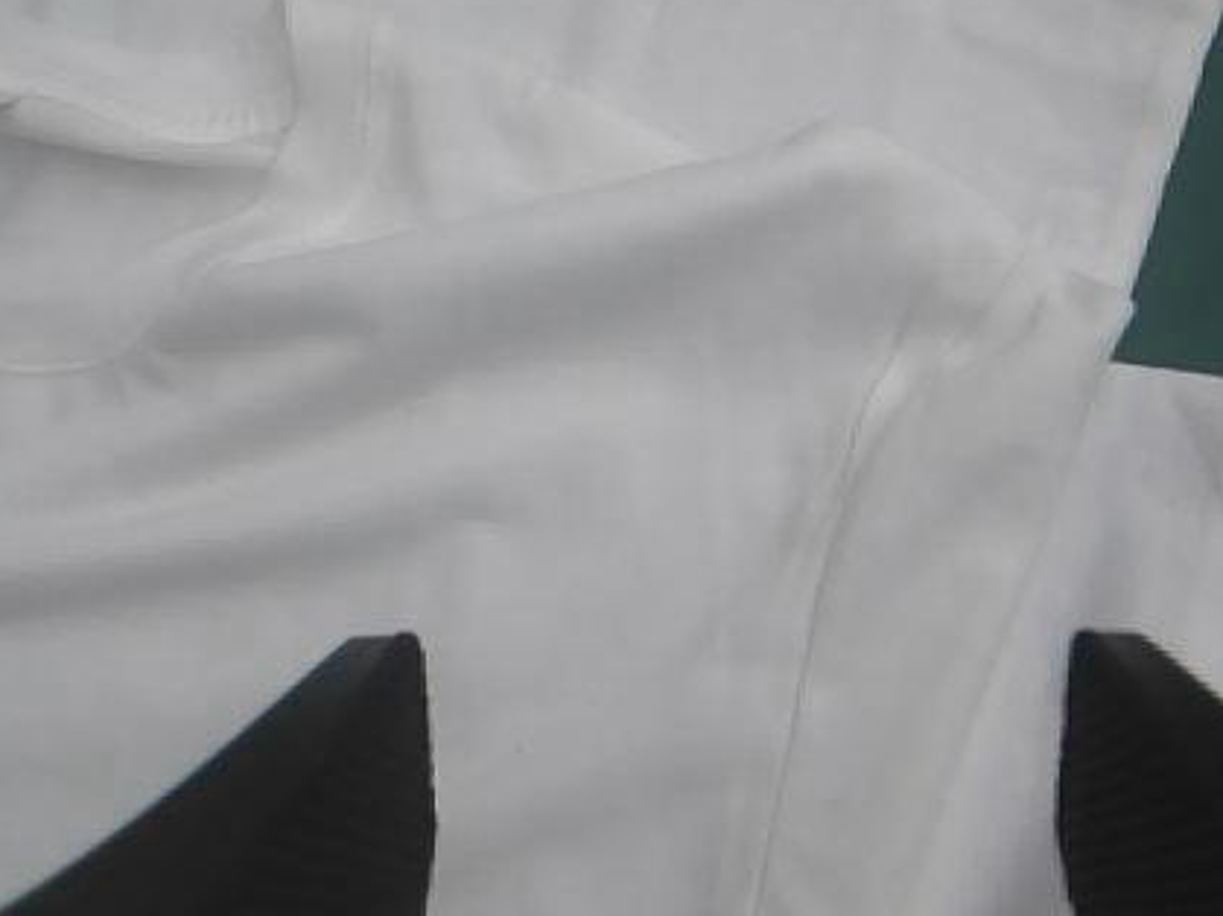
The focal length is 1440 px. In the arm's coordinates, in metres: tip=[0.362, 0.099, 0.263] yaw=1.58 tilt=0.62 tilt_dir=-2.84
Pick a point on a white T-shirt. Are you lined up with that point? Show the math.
White T-shirt: at (588, 424)
Spot straight below the gripper: (904, 715)
Gap right in the picture ≈ -0.070 m
Gap up in the picture ≈ 0.063 m
Picture right, in the arm's axes = (cos(yaw), sin(yaw)) = (cos(1.58), sin(1.58)) = (-0.009, 1.000)
Picture up, in the arm's axes = (-sin(yaw), cos(yaw)) = (-1.000, -0.009)
Move = gap right × picture right + gap up × picture up = -0.070 × (-0.009, 1.000) + 0.063 × (-1.000, -0.009) = (-0.062, -0.071) m
Goal = tip + move = (0.362, 0.099) + (-0.062, -0.071) = (0.300, 0.028) m
Distance to move = √((-0.062)² + (-0.071)²) = 0.094 m
Lined up (within 0.02 m)? 0.094 ≥ 0.02, so no
